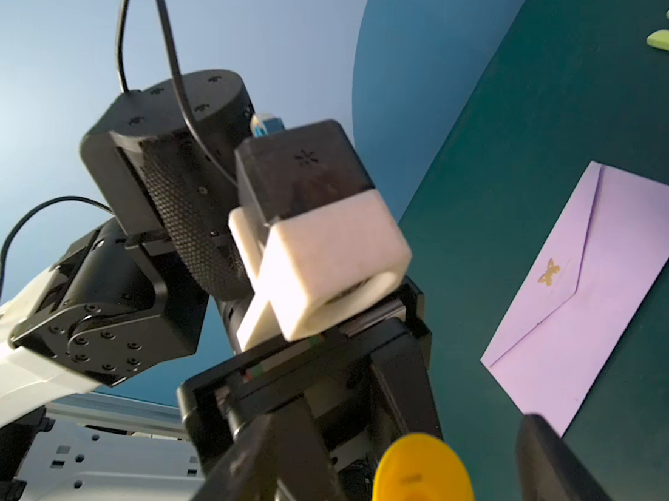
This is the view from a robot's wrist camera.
Is the lilac envelope at 626,217 less than 530 mm from where the fingers end? (yes/no)
Answer:
Yes
